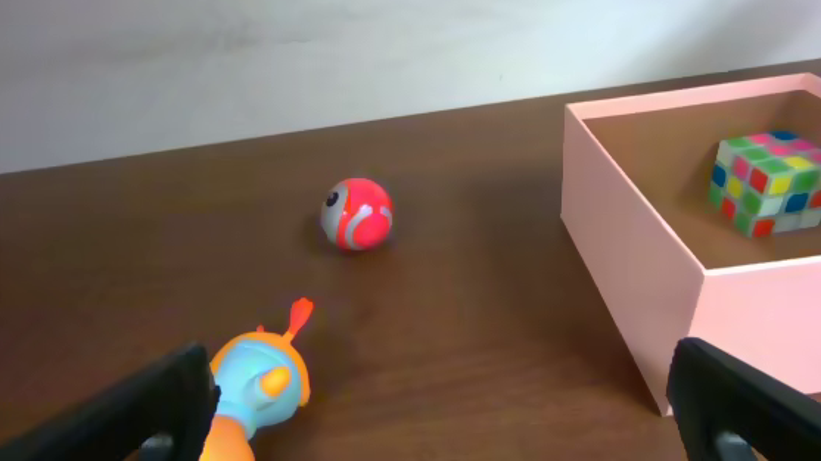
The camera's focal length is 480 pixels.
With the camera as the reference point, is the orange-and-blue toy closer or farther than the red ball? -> closer
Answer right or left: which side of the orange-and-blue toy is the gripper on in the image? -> right
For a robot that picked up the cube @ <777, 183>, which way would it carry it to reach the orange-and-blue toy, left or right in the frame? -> left
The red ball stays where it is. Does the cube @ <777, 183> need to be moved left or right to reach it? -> left
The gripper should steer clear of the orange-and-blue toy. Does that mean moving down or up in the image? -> up
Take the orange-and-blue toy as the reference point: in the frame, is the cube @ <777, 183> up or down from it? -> up
